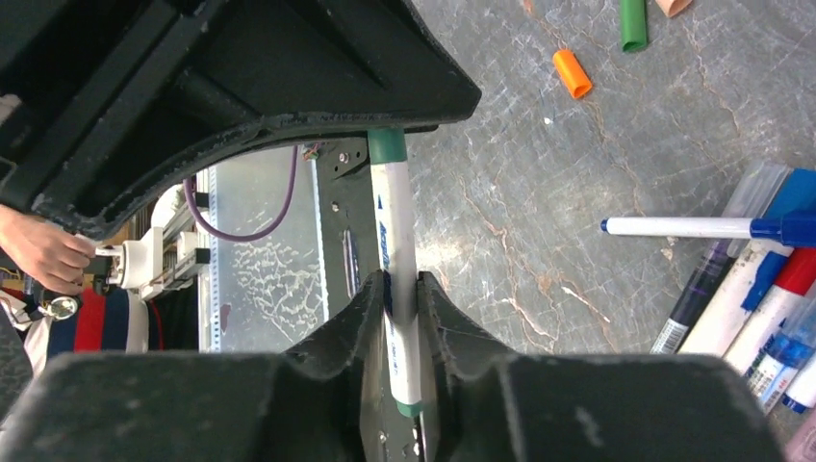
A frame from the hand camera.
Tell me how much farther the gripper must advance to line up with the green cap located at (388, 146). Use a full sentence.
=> The forward offset of the green cap located at (388, 146) from the gripper's fingertips along the tool axis is 2.2 cm.
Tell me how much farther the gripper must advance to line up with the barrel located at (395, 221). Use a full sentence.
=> The forward offset of the barrel located at (395, 221) from the gripper's fingertips along the tool axis is 0.7 cm.
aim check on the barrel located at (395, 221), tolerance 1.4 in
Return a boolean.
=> true
